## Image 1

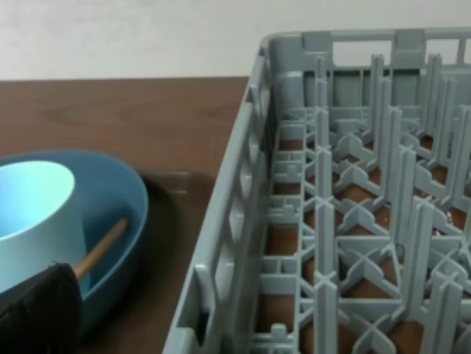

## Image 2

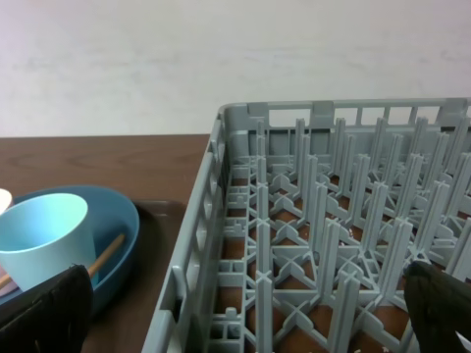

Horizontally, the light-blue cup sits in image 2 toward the left.
